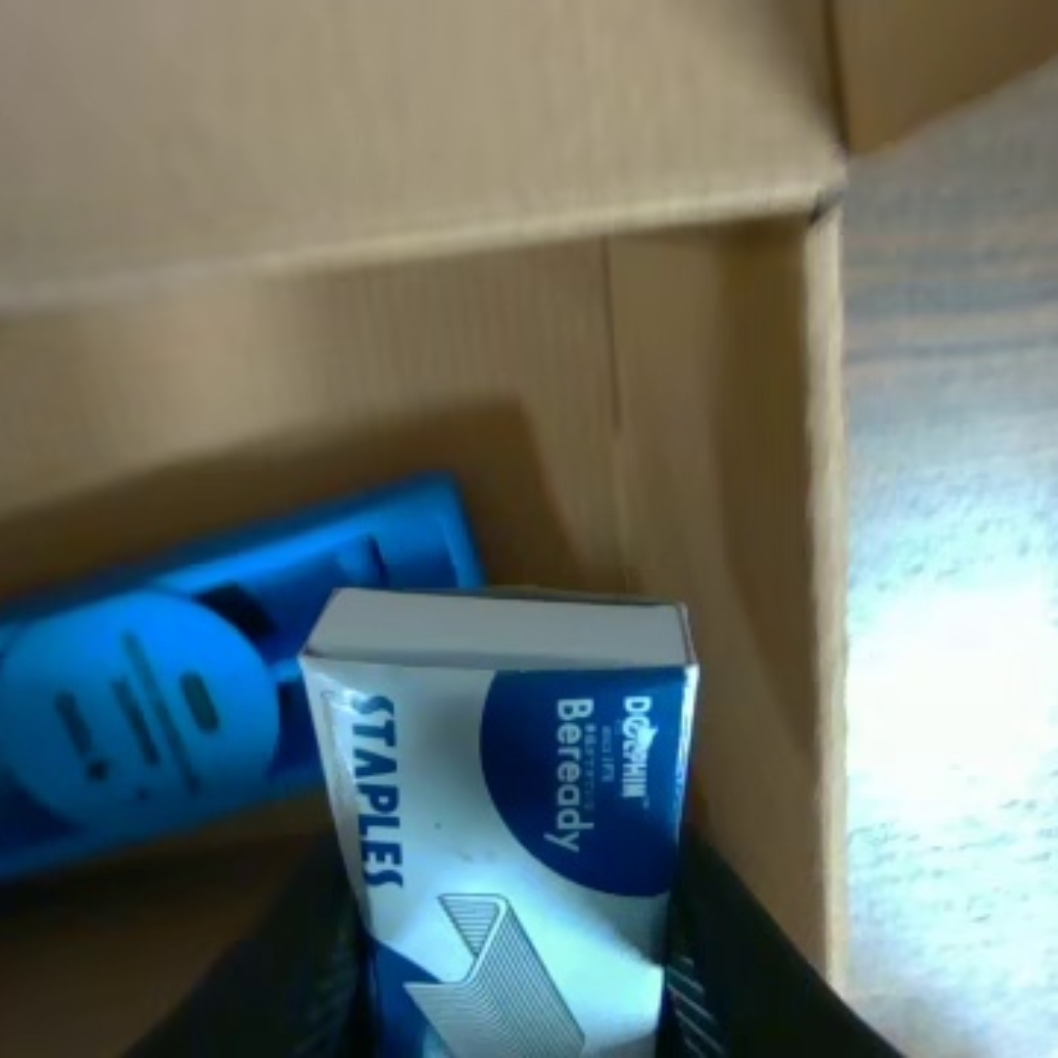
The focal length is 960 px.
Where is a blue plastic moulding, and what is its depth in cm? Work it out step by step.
Location: (39, 736)
Edge pixels: (99, 577), (179, 829)
Size in the image = sqrt((179 - 99)**2 + (829 - 577)**2) = 264 px
True size ~ 5.5 cm
Depth = focal length * true size / size in the image = 960 * 5.5 / 264 = 20.0 cm
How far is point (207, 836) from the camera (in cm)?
22.5
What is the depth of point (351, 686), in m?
0.070
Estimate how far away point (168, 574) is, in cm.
18.4
